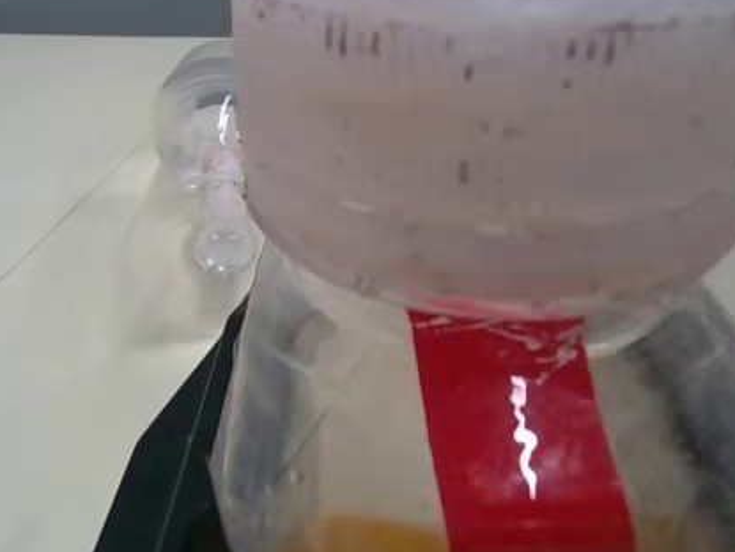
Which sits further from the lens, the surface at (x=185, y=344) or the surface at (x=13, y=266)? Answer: The surface at (x=13, y=266)
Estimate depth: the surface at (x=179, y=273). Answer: 315 mm
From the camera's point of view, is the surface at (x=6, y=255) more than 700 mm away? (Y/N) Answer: N
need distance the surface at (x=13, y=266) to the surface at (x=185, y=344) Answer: 109 mm
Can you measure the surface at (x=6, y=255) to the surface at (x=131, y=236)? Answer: 58 mm
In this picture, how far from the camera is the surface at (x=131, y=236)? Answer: 341 mm
